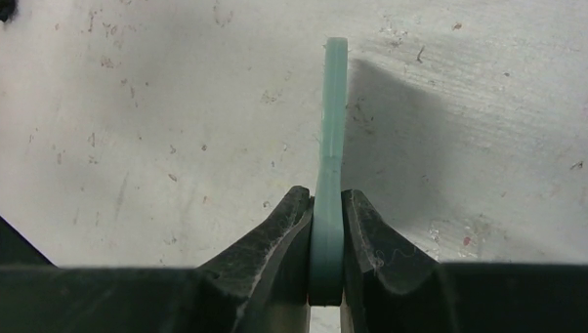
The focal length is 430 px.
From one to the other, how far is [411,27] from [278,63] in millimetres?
104

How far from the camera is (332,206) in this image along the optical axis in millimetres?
120

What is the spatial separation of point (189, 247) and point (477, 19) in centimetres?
28.3

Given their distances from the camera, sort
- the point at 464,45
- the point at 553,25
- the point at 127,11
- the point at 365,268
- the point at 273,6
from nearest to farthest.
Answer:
the point at 365,268, the point at 553,25, the point at 464,45, the point at 273,6, the point at 127,11

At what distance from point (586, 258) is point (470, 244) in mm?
60

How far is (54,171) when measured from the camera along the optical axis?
48.3 centimetres

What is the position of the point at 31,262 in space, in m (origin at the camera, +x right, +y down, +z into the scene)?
(-0.292, 0.106, 0.505)

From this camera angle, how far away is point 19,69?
523mm

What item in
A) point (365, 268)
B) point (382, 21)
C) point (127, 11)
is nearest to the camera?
point (365, 268)

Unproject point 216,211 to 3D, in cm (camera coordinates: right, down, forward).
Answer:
(-6.2, 3.6, 35.5)

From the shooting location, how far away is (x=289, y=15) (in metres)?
0.315

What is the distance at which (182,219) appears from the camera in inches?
14.81

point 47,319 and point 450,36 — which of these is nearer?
point 47,319

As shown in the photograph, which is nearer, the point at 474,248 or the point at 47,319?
the point at 47,319

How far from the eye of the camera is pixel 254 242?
9.5 cm

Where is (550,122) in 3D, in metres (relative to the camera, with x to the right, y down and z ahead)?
(0.142, -0.024, 0.221)

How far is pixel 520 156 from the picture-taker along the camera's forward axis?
230mm

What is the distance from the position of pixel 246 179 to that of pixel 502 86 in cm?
19.7

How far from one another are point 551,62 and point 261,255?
0.702ft

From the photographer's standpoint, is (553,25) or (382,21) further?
(382,21)

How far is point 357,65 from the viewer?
285mm

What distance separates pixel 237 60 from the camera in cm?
34.2

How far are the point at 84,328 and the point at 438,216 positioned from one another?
248 mm
